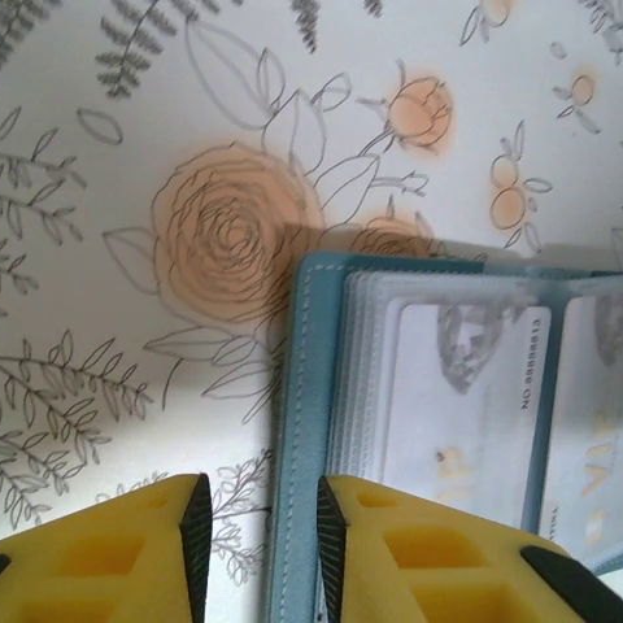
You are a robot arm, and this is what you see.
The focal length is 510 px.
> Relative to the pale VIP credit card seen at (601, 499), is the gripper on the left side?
Yes
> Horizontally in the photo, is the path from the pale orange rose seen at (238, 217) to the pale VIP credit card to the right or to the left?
Right
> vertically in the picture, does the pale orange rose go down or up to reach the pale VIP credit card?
Down
